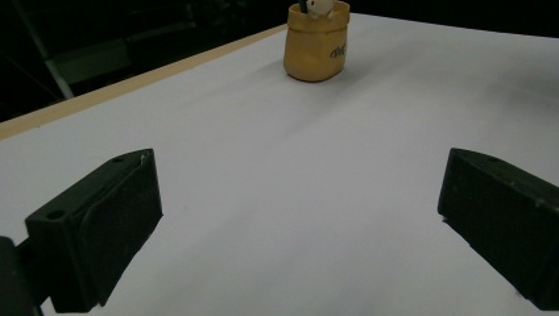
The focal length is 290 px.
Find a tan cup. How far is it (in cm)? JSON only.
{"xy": [317, 36], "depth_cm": 32.4}
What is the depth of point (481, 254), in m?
0.081
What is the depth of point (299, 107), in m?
0.314
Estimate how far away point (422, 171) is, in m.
0.226
